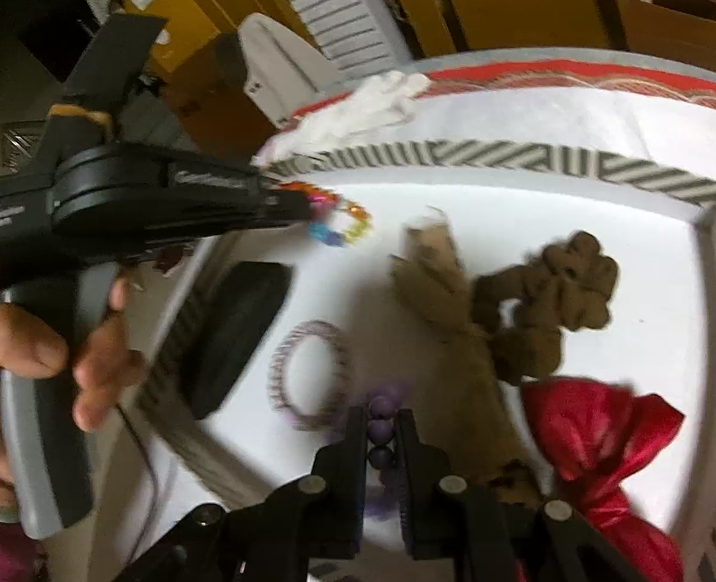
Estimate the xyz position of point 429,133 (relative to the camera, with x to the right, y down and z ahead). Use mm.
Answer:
(59, -136, 264)

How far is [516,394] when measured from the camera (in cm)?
13.1

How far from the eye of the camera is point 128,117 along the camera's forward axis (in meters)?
2.269

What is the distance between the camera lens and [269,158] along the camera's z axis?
0.369m

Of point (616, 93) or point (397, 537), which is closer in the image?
point (397, 537)

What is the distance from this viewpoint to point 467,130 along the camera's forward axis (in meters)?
0.245

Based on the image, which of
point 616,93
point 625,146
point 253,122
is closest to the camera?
point 625,146

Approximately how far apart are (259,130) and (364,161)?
2.589ft

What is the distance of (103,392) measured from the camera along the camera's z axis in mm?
105

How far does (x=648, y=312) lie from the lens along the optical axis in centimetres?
11.7

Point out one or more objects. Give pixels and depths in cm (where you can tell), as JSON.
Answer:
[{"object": "purple bead bracelet", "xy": [382, 429]}, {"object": "multicoloured bracelet", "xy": [343, 223]}, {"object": "red bow", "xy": [601, 440], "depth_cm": 9.2}, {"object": "brown scrunchie", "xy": [551, 296], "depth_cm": 12.8}, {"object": "thin pink-grey bracelet", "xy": [309, 376]}, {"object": "tan leopard bow", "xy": [446, 296], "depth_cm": 13.9}]

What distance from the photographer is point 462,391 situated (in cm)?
11.6

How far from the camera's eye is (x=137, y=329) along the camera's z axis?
1.992m

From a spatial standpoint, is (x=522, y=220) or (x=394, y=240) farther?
(x=394, y=240)

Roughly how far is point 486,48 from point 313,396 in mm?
832

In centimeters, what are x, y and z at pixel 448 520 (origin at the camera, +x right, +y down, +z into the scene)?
(2.0, 5.0, 6.1)

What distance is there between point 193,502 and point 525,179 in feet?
0.971

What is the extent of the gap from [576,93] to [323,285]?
27.7 centimetres
